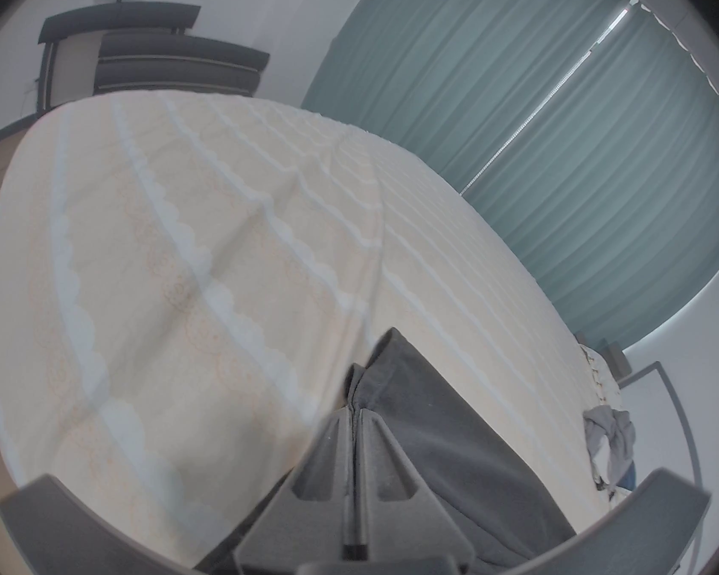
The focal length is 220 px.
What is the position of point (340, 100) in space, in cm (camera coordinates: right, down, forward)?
(-15.3, -162.4, 158.2)

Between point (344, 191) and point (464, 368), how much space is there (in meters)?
0.258

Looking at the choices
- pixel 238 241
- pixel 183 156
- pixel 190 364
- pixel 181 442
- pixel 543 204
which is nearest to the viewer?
pixel 181 442

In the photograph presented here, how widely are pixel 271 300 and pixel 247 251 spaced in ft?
0.137

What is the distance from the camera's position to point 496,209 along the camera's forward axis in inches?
50.37

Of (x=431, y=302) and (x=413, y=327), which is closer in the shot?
(x=413, y=327)

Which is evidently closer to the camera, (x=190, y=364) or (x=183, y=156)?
(x=190, y=364)

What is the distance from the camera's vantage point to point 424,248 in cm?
30.9

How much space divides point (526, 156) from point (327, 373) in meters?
1.641

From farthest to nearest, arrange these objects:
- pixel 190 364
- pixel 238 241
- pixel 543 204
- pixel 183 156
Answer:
pixel 543 204 > pixel 183 156 > pixel 238 241 > pixel 190 364

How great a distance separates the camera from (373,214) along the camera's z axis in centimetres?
27.6

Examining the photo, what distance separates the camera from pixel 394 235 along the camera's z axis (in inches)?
11.04

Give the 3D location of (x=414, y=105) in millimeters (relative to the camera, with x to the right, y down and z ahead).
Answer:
(392, -1284, 1292)

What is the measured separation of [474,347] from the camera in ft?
0.766

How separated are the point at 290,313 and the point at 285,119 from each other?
1.441 ft

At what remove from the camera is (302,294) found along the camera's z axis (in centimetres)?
15.0

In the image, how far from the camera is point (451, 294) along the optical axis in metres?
0.273

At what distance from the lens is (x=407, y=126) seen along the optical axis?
1.385 m

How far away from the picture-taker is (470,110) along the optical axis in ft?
3.667

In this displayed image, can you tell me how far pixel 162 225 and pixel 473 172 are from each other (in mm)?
1617

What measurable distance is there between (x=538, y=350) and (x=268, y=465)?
1.671ft

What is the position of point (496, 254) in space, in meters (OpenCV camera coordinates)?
(0.415, -0.103, 0.612)

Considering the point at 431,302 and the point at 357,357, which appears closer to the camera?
the point at 357,357
